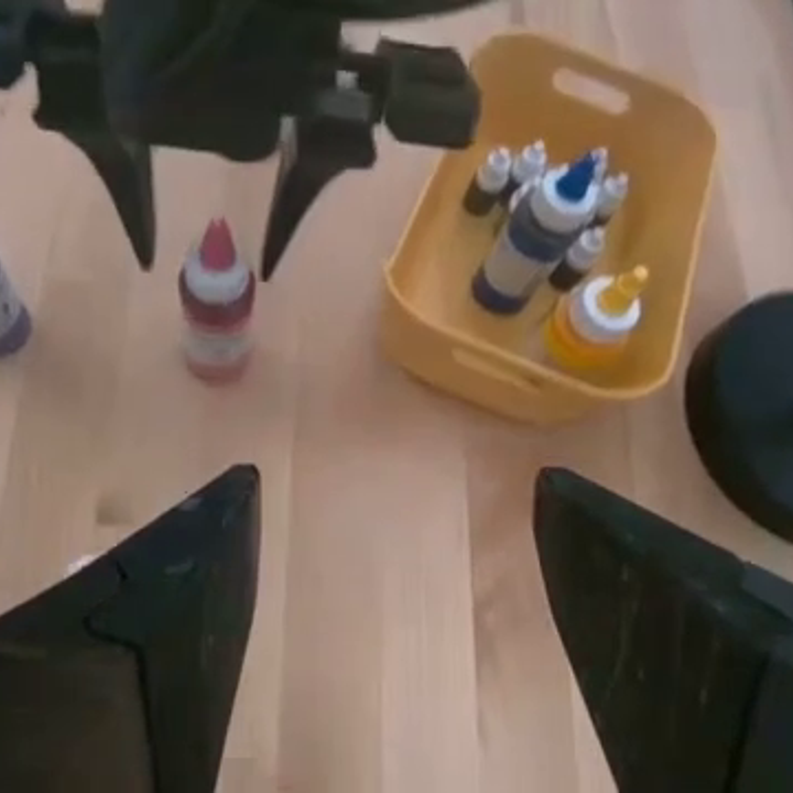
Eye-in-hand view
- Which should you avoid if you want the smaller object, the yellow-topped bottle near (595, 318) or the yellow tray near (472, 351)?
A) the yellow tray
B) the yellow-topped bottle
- A
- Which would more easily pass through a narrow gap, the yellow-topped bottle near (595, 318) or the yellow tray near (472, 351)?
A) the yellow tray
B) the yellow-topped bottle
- B
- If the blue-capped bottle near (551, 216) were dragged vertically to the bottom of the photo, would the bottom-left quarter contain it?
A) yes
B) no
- B
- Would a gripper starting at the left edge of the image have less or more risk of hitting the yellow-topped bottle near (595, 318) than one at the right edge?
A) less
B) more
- A
